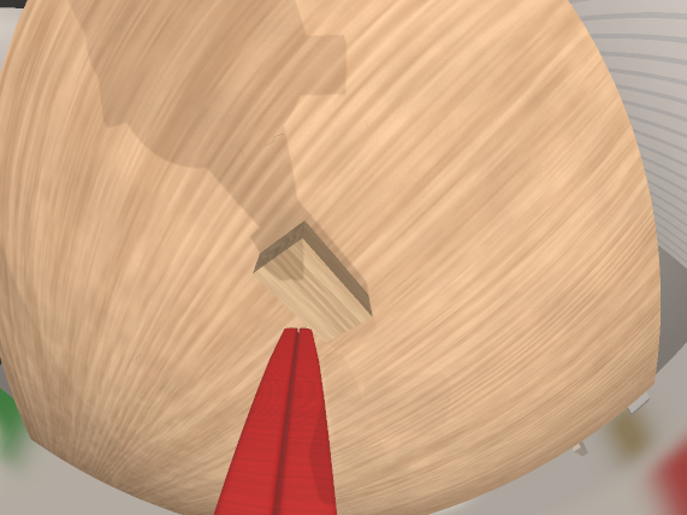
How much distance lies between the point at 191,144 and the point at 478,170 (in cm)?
15.6

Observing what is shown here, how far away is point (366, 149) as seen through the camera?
149mm

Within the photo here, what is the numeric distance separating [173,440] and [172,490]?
342 mm

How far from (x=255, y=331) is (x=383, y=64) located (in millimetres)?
186

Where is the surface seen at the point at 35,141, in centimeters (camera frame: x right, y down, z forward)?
(-20.5, -8.2, 11.9)

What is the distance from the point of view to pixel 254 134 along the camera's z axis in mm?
141

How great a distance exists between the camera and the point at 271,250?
0.542 feet

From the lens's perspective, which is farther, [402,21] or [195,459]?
[195,459]

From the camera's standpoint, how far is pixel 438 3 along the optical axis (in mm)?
110

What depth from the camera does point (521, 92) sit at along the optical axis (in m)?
0.133

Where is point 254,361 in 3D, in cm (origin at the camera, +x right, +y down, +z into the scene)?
(-7.0, 8.2, 22.4)

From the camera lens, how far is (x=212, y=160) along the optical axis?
0.146 metres

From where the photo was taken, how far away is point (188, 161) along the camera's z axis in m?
0.145

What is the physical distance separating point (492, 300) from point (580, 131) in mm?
134

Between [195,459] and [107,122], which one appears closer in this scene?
[107,122]

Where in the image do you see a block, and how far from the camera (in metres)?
(313,283), 0.162 metres

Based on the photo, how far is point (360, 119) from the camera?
141 millimetres

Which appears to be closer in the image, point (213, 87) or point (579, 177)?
point (213, 87)
